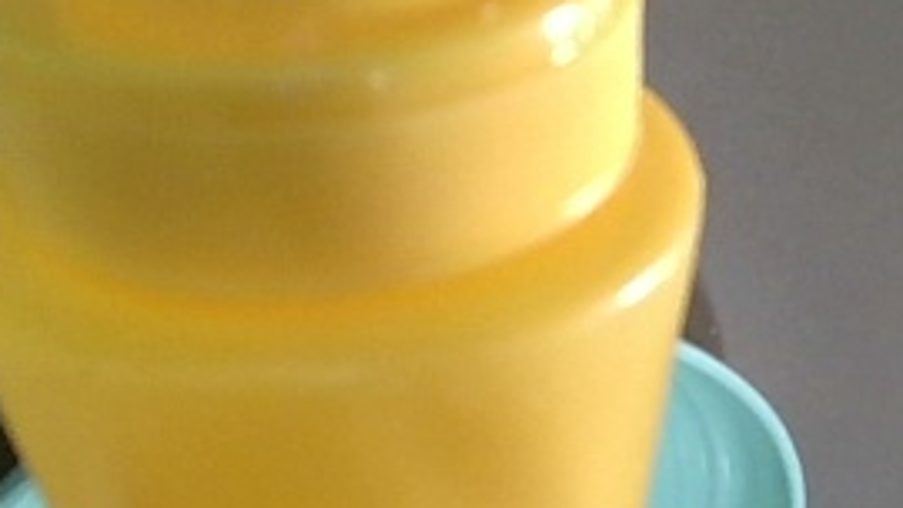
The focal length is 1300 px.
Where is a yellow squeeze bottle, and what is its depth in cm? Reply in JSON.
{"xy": [326, 218], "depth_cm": 6.1}
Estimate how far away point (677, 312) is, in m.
0.09
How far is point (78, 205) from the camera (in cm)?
6.3
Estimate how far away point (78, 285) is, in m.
0.06
